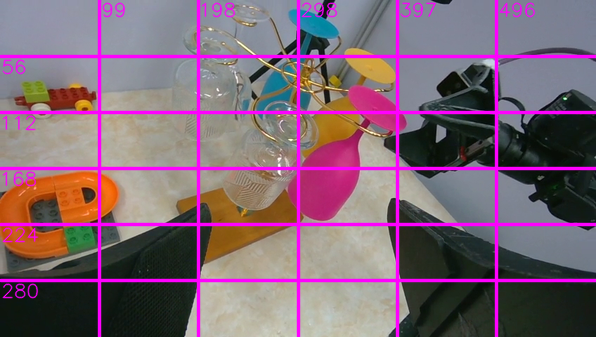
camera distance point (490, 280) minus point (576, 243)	-64 cm
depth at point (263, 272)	53 cm
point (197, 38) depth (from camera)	30 cm
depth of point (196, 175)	60 cm
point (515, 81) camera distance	73 cm
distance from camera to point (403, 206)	13 cm
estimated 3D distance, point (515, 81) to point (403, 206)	79 cm
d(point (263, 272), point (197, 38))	39 cm
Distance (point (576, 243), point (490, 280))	90 cm
